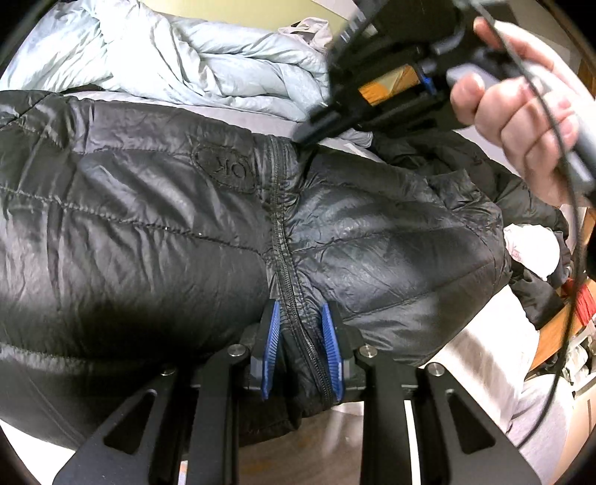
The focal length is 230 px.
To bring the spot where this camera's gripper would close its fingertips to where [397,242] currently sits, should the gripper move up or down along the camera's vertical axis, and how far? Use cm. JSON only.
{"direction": "up", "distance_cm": 3.9}

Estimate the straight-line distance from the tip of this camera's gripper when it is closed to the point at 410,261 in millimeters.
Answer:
78

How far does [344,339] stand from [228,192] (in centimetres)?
9.4

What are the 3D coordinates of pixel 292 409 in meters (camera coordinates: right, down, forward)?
(-0.002, 0.073, 0.086)

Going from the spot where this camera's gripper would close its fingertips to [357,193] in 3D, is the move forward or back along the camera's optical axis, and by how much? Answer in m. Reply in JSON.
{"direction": "forward", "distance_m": 0.028}

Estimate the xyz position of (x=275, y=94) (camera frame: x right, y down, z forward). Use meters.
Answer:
(-0.063, -0.449, 0.565)

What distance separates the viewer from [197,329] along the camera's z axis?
8.5cm

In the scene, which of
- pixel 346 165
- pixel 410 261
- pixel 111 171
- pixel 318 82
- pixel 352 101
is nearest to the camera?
pixel 111 171

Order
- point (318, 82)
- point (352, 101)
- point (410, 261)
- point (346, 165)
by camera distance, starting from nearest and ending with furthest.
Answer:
1. point (352, 101)
2. point (410, 261)
3. point (346, 165)
4. point (318, 82)

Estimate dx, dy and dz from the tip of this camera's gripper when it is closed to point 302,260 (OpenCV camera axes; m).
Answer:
(0.004, -0.027, 0.000)

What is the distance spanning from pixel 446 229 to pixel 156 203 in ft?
0.655

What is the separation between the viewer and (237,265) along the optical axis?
110mm

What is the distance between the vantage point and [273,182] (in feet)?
0.481

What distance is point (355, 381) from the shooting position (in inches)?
2.45

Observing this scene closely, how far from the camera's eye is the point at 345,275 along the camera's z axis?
12.5 centimetres

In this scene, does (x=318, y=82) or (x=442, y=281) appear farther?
(x=318, y=82)

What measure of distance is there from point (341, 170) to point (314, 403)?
0.153m

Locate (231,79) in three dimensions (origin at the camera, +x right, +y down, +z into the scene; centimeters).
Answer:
(-16.1, -41.8, 44.1)

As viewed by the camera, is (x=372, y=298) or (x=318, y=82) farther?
(x=318, y=82)

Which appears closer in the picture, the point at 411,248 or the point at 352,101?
the point at 352,101

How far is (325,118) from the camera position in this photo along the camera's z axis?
0.127 m

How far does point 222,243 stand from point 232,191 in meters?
0.033

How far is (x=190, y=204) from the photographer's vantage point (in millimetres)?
99

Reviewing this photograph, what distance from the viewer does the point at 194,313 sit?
0.280ft

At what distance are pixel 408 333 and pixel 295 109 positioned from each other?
2.262 feet

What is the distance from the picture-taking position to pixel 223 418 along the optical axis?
4.3 centimetres
